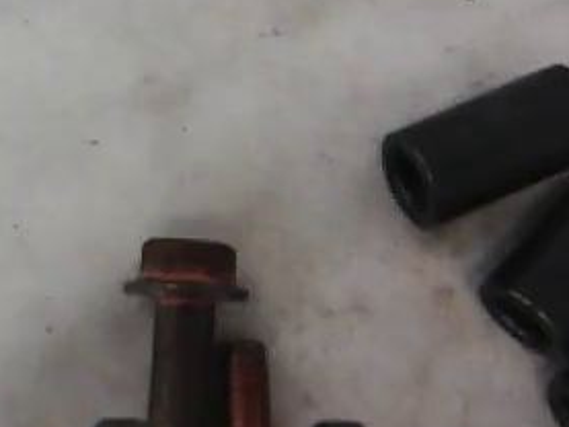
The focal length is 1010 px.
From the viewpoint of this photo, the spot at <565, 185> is 17.6 cm away.
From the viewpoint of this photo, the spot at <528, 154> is 16.1 cm away.
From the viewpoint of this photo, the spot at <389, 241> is 17.0 cm away.
